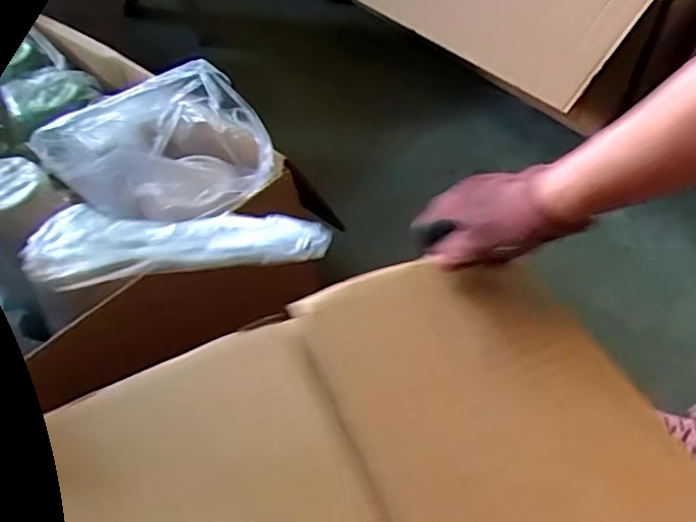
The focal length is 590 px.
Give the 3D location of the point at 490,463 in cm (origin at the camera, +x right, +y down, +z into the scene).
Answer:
(9.8, 14.0, 40.9)

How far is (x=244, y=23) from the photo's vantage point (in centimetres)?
137.6

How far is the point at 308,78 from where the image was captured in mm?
1184

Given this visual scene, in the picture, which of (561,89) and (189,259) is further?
(561,89)

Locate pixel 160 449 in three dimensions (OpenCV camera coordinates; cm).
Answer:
(-12.5, 12.5, 39.5)

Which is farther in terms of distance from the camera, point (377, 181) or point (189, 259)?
point (377, 181)

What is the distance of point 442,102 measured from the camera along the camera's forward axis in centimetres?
117.4

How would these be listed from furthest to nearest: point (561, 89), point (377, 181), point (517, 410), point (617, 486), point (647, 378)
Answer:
point (377, 181)
point (561, 89)
point (647, 378)
point (517, 410)
point (617, 486)

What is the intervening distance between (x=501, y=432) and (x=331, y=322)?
0.485ft

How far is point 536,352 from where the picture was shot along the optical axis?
462 mm

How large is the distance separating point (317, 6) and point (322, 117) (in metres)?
0.41

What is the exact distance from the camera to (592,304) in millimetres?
827

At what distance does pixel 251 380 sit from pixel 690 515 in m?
0.30

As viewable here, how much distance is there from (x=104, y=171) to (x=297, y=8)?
38.51 inches

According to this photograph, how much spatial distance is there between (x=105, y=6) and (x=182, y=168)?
750 mm

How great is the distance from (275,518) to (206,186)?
0.33 m

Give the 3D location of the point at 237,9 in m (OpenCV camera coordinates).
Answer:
(-0.249, -0.566, 1.337)

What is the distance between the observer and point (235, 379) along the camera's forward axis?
0.43 m

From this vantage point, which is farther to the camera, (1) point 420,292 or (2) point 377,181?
(2) point 377,181

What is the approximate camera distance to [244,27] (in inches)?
54.49

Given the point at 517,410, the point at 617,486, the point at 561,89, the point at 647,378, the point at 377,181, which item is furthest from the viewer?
the point at 377,181

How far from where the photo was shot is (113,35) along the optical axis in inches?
47.83

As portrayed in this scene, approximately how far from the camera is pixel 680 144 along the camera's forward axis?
0.34 m
